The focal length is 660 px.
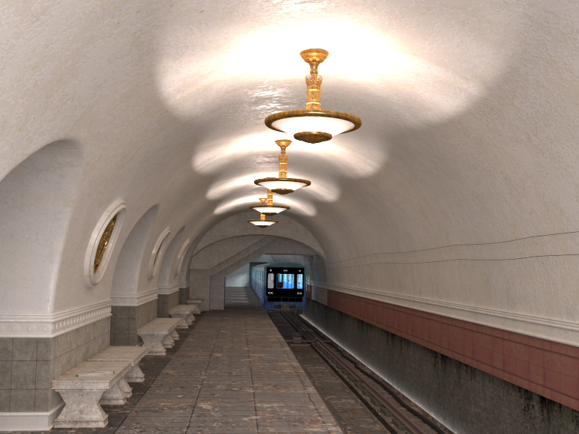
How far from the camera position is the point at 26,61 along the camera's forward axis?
4178 mm

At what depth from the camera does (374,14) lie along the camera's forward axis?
5845 millimetres

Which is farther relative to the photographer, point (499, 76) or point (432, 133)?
point (432, 133)

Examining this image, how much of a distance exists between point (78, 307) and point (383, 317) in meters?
9.56

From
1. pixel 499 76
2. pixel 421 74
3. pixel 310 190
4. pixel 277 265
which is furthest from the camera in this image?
pixel 277 265

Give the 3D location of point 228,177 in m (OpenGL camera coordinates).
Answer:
(-1.37, 0.89, -15.10)

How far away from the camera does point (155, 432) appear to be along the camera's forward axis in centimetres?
702

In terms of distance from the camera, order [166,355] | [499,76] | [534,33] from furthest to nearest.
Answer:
1. [166,355]
2. [499,76]
3. [534,33]

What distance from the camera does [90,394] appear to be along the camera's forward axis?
287 inches

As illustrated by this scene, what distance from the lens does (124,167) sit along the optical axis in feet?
26.5

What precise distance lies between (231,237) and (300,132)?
19827 millimetres

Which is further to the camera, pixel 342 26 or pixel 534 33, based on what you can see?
pixel 342 26

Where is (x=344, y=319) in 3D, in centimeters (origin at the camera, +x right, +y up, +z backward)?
(192, -357, -2296)

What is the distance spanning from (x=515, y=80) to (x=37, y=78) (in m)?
4.00

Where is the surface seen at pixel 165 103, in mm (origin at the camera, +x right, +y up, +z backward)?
(-1322, 1208, -7131)

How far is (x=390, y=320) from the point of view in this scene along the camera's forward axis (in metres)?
15.6

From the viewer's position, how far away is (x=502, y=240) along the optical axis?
8608 mm

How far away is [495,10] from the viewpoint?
16.8 ft

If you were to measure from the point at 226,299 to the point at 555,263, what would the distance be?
30.7 meters

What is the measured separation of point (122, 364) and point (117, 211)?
6.42 feet

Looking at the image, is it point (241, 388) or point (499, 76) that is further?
point (241, 388)

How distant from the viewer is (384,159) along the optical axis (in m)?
10.8

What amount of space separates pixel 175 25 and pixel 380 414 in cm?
959
